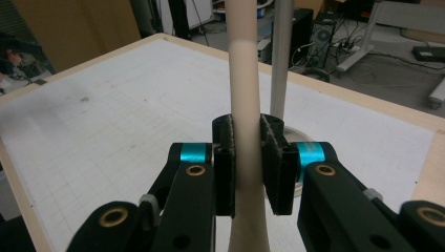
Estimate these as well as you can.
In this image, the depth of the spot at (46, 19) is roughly 158.8 cm.
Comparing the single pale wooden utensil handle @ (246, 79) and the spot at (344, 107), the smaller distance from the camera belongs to the single pale wooden utensil handle @ (246, 79).
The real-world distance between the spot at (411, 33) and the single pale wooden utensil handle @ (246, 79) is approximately 261.0 cm.
